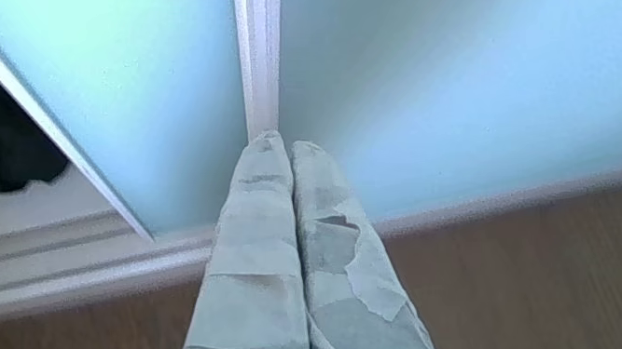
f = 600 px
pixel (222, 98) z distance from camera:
42.8 cm
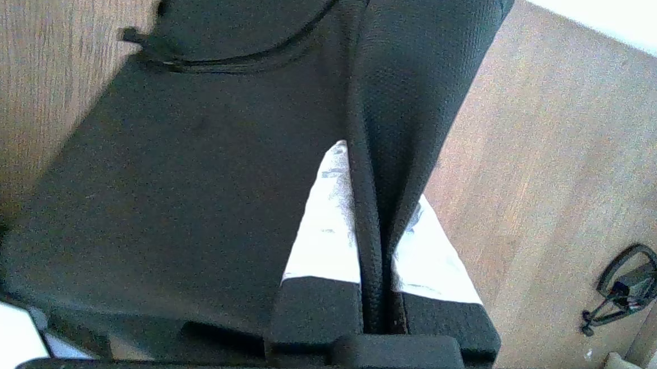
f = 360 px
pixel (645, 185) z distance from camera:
100.6 cm
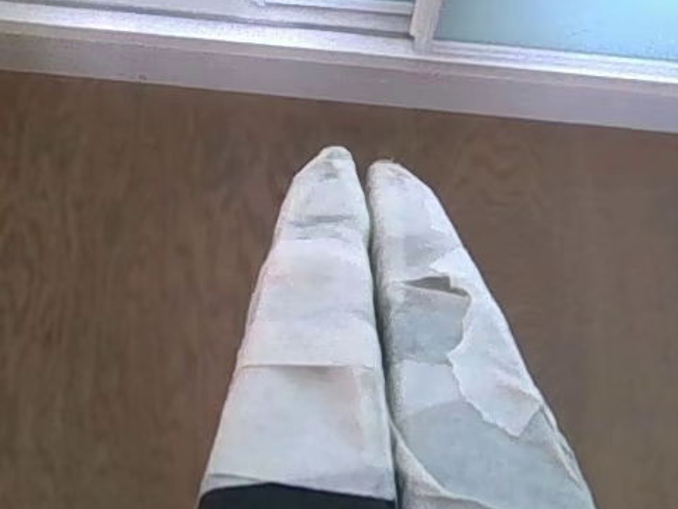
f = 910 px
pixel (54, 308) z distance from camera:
76.8 cm
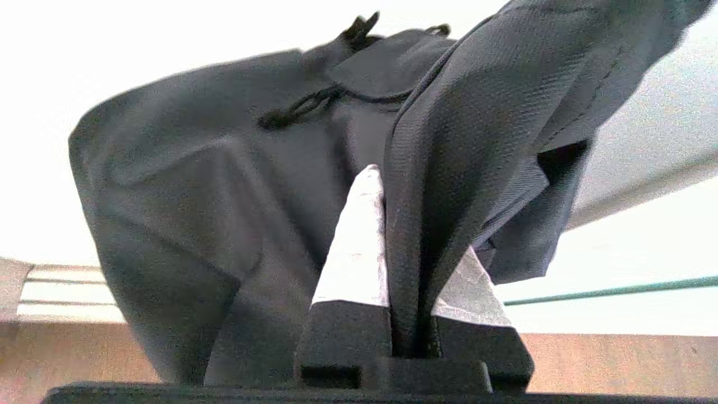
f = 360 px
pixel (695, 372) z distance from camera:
93.2 cm
